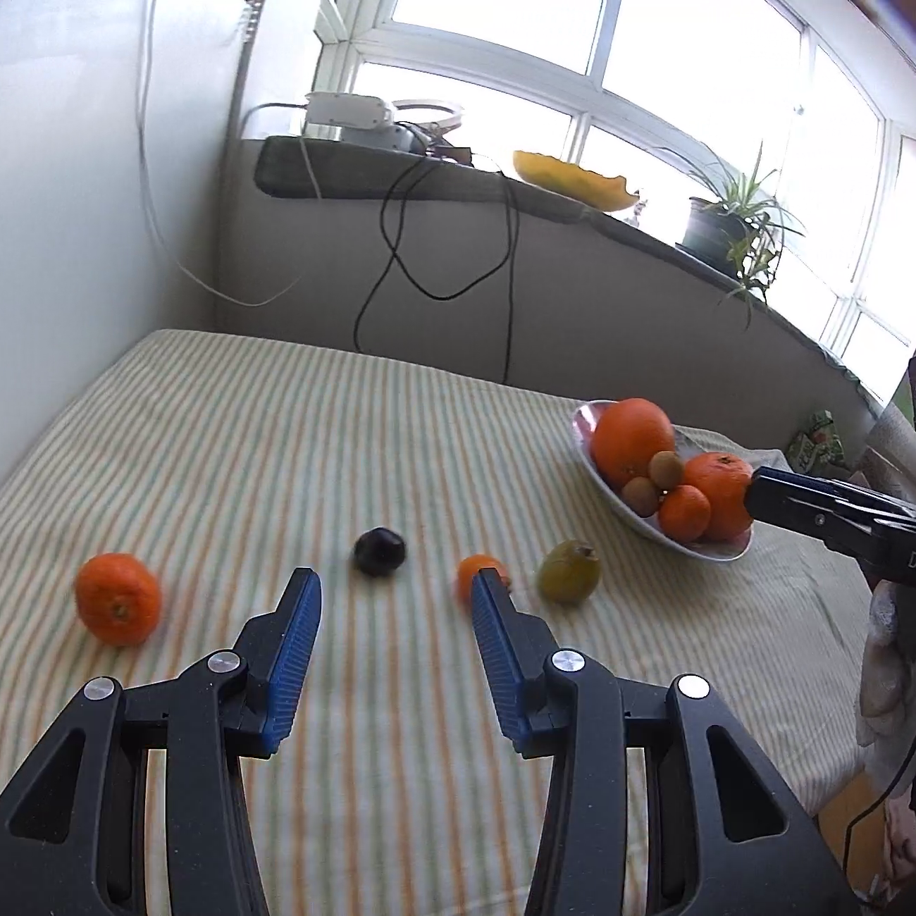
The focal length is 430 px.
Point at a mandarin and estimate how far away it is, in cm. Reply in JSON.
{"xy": [118, 597], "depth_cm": 13.6}
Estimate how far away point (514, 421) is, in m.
0.347
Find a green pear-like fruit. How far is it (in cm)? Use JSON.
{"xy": [568, 580], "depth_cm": 20.4}
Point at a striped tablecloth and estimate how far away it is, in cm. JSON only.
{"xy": [264, 437], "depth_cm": 27.1}
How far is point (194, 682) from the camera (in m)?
0.070
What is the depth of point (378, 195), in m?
0.452
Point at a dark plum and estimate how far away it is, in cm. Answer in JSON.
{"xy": [380, 552], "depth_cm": 20.2}
